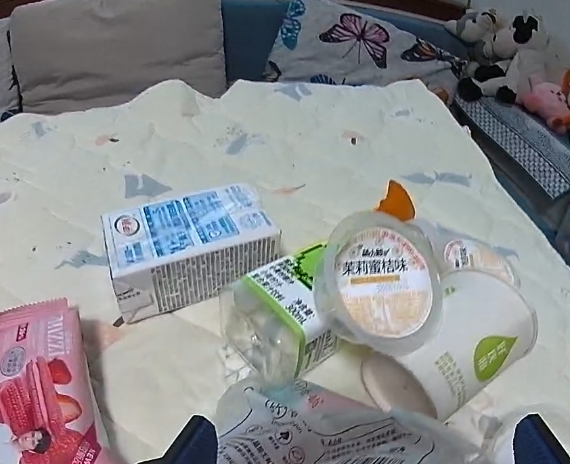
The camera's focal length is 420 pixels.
Taking depth into account, what's the distance between point (273, 162) and point (63, 101)? No need to be exact. Say it as you would aloud. Answer: Thirty-five inches
Tell me the distance between the camera and point (299, 324). No need to be exact. Say it as you would aloud. Answer: Eight inches
Determine the distance from point (299, 324) to point (334, 208). No need to be exact. Say it as you would aloud. Answer: Seven inches
From where this photo was taken, how far away is point (273, 162)? No need to be exact. Say it as you would aloud. Answer: Sixteen inches
how far is it point (457, 176) to point (339, 357)
No need to be exact. Say it as you would aloud. Answer: Eleven inches
How far away does point (339, 357) sit from the point where this was shot? No need to be exact. Say it as you would aloud. Answer: Nine inches
Out of point (334, 208) and point (365, 368), which is closer in? Answer: Point (365, 368)
As seen in the photo, which lies farther from the camera: point (457, 176) or point (63, 101)? Answer: Point (63, 101)
